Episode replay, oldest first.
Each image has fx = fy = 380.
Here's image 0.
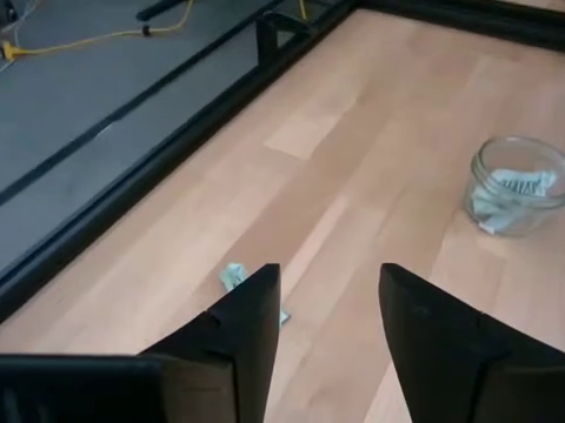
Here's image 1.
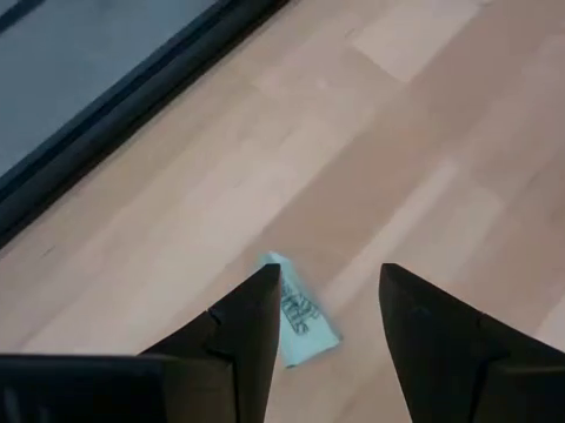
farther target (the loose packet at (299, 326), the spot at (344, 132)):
The spot at (344, 132).
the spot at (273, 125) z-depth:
22.0 centimeters.
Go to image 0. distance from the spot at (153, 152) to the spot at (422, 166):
24.6 centimeters.
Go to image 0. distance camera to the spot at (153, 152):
34.3 centimeters.
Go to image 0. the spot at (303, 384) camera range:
23.0 centimeters.
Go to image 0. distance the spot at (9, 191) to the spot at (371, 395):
176.1 centimeters.
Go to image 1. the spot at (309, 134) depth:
21.9 centimeters.
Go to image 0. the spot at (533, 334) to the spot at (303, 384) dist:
15.7 centimeters.
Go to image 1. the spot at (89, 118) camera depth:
20.5 centimeters.
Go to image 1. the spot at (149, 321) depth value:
18.9 centimeters.
